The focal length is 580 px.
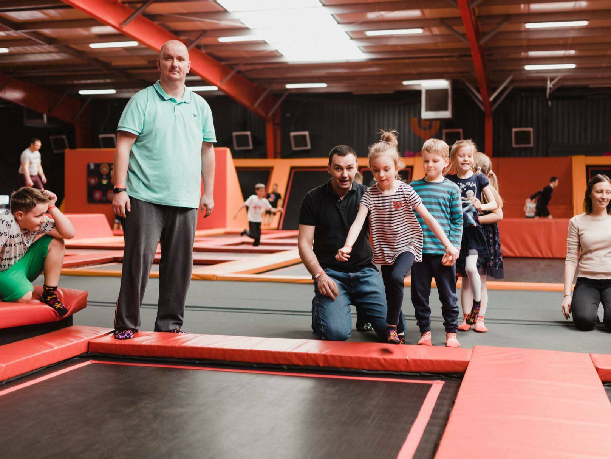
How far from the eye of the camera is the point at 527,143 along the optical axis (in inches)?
535

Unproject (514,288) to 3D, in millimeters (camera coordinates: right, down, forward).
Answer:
(1608, 454, 4460)

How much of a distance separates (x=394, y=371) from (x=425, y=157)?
1.03m

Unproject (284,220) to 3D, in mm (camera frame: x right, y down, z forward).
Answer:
(-498, -210, 14078)

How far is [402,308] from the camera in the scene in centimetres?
356

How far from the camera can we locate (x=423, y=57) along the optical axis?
1140 cm

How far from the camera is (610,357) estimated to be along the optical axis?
2.08 metres

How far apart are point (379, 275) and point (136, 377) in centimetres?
127

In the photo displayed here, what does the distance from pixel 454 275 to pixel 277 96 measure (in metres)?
13.2

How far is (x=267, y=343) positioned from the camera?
2322mm

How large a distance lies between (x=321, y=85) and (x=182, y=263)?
12045 millimetres

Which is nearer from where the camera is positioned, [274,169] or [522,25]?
[522,25]

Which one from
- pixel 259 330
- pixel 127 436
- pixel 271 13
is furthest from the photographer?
pixel 271 13

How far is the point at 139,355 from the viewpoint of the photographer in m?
2.35

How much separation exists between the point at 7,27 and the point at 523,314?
10041mm

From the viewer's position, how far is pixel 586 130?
13.4 meters

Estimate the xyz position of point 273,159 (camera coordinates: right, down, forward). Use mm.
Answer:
(-814, -1768, 14870)

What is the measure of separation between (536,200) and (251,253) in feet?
23.4

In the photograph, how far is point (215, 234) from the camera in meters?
11.3

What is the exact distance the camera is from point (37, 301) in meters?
2.60

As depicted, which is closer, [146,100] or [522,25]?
[146,100]

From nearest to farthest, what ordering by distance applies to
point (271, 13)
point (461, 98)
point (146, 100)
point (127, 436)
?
1. point (127, 436)
2. point (146, 100)
3. point (271, 13)
4. point (461, 98)

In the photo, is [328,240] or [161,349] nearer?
[161,349]
